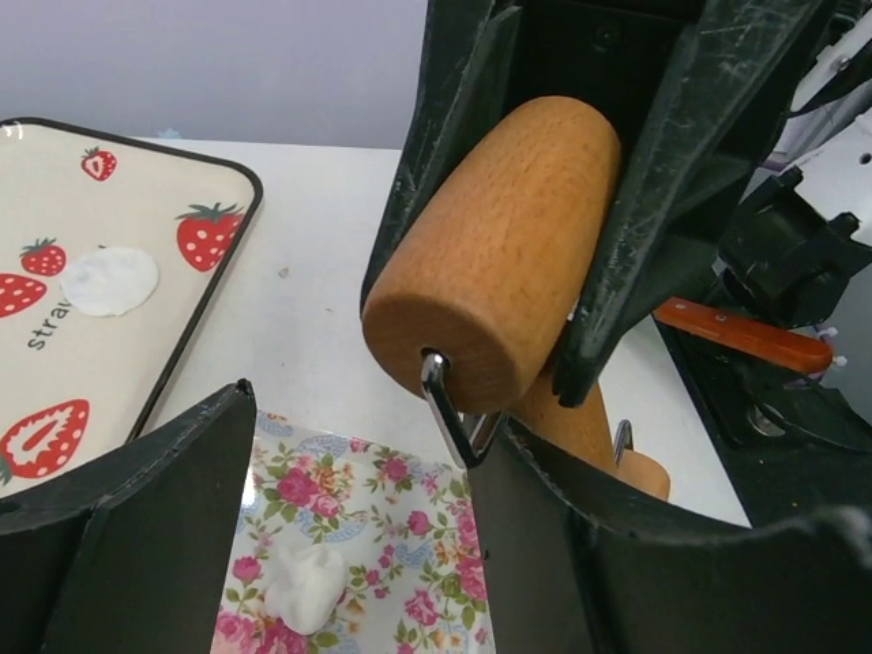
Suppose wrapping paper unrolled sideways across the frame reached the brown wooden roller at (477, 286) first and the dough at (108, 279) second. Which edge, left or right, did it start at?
Right.
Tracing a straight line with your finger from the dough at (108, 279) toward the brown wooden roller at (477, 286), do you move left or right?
Right.
